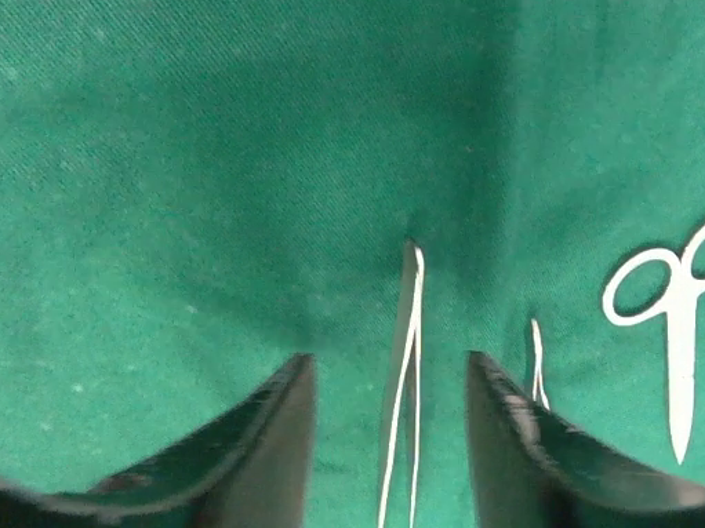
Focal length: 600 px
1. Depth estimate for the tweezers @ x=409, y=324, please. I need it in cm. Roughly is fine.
Estimated at 16 centimetres.
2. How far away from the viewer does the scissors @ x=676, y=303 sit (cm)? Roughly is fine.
About 19 centimetres from the camera.
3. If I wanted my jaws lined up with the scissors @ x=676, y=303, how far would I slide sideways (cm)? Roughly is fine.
I'd say 9 centimetres right.
